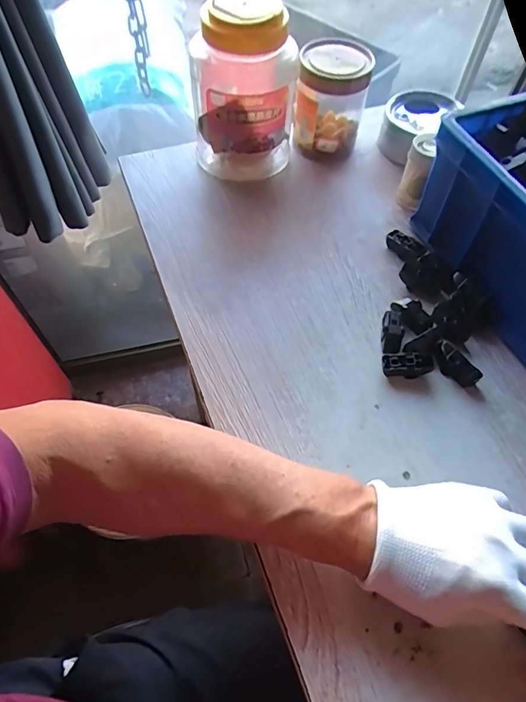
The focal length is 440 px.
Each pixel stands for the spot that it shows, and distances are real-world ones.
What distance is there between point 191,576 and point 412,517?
83.3 centimetres

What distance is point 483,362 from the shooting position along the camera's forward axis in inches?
16.88

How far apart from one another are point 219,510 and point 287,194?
0.41 metres

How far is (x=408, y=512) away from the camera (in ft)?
0.97

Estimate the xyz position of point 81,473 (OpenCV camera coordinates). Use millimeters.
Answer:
(-113, 76, 274)

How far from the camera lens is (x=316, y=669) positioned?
0.29 meters

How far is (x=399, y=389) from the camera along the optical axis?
0.41 meters

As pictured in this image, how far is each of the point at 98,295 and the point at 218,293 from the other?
2.932ft

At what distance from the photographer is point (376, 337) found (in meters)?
0.44

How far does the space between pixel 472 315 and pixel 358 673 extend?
1.071 feet

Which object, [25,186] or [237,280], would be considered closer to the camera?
[237,280]

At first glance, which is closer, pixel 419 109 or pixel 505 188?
pixel 505 188

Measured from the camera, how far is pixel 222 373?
1.369ft

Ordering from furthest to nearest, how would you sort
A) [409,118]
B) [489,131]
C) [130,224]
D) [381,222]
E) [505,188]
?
1. [130,224]
2. [409,118]
3. [381,222]
4. [489,131]
5. [505,188]

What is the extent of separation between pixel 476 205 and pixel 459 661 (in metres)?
0.38

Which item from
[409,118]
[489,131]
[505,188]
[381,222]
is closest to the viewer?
[505,188]

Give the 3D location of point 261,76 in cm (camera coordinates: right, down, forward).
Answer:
(-0.2, -32.5, 54.2)

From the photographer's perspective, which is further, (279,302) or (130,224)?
(130,224)

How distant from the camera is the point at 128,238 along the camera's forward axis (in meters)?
1.22

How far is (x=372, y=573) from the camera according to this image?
0.932 feet

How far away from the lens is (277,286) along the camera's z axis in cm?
47.9

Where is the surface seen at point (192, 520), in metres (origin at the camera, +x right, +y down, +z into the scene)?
(-0.048, 0.115, 0.296)

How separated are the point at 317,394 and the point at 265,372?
53 millimetres
